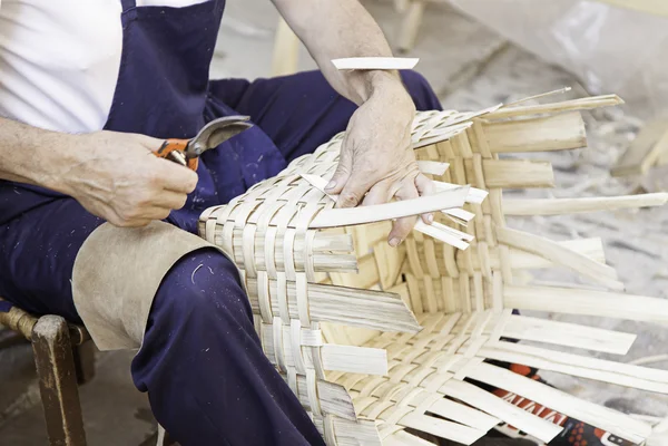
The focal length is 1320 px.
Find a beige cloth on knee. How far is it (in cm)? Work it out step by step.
Position in the image: (125, 278)
Edge pixels: (89, 331), (163, 222)
Span in the image = √((163 - 89)² + (331 - 222)²) = 132 px
Physical span ≈ 15.0 cm
Distance = focal length · physical span / span in the image = 1320 · 15.0 / 132 = 150.0 cm
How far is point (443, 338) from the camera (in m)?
1.849
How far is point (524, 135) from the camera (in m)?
1.810
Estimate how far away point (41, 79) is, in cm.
163.0
